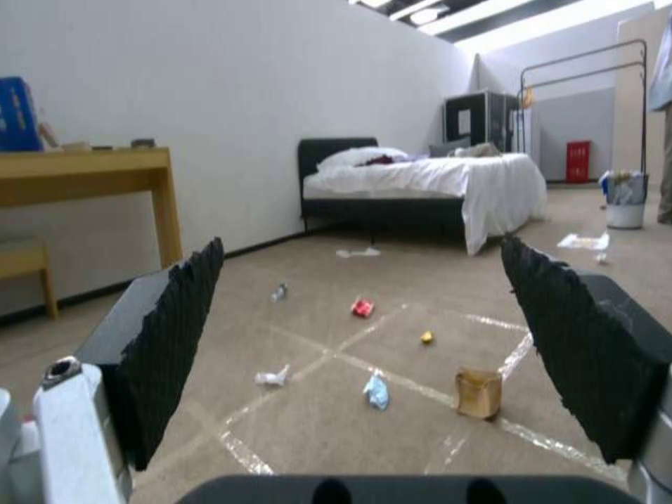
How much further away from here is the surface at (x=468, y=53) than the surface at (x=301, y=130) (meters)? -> The surface at (x=468, y=53) is farther by 2.94 meters.
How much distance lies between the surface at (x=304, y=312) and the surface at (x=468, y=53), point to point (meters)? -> My estimate is 6.54 meters.
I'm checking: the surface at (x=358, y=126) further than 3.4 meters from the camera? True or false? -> True
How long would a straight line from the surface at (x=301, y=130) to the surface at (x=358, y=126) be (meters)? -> roughly 1.00 meters
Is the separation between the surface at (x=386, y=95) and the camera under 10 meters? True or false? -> True
